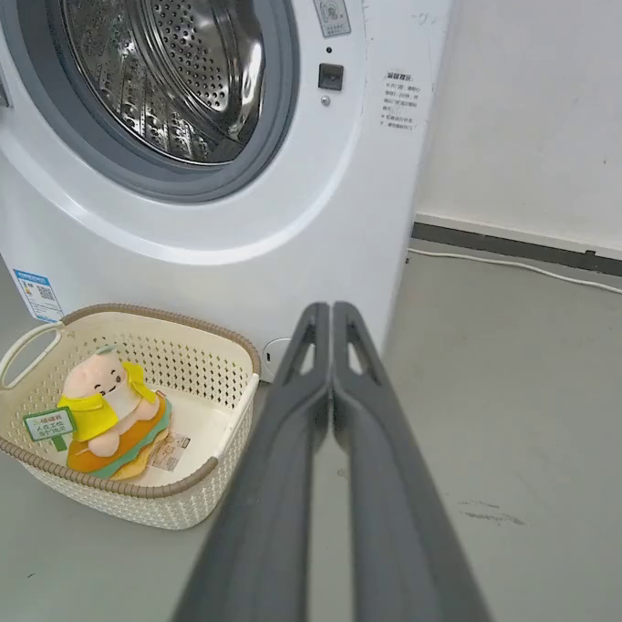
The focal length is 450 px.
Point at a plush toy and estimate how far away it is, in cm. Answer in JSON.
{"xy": [121, 413], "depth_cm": 55.4}
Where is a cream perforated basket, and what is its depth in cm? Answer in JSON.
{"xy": [198, 358], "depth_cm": 65.1}
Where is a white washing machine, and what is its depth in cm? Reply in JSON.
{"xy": [198, 146], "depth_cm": 53.8}
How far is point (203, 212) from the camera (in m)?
0.55
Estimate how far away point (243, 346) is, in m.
0.60
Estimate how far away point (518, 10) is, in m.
0.76
